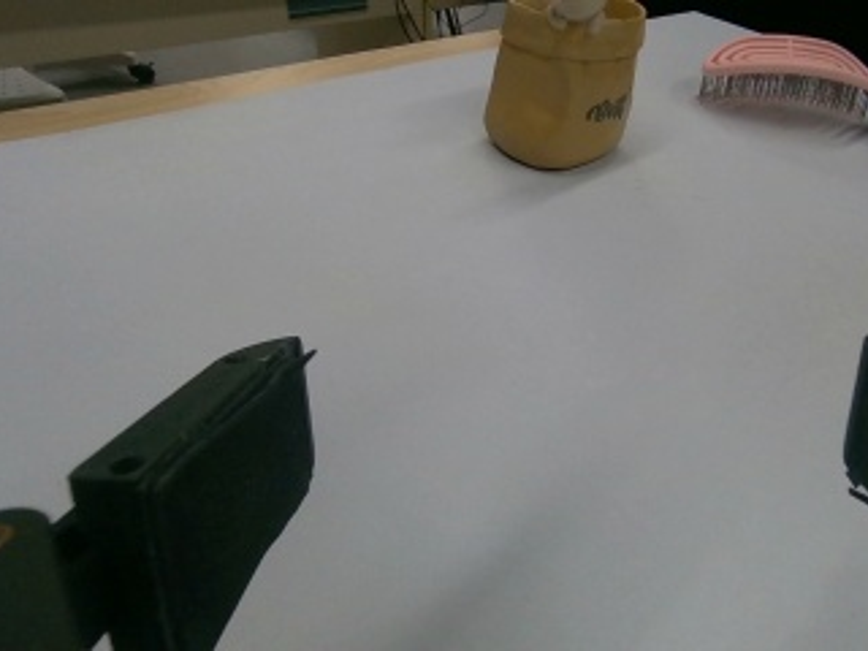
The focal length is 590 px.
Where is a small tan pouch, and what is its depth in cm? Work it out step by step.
Position in the image: (565, 69)
Edge pixels: (495, 66), (630, 93)
Size in pixels = √((630 - 495)² + (93 - 66)²) = 138 px
True size ≈ 7.5 cm
Depth = focal length · true size / size in pixels = 590 · 7.5 / 138 = 32.1 cm
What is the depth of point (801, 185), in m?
0.348
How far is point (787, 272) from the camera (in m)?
0.277
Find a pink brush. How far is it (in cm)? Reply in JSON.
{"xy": [771, 69], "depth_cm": 40.7}
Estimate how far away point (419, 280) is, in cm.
24.7
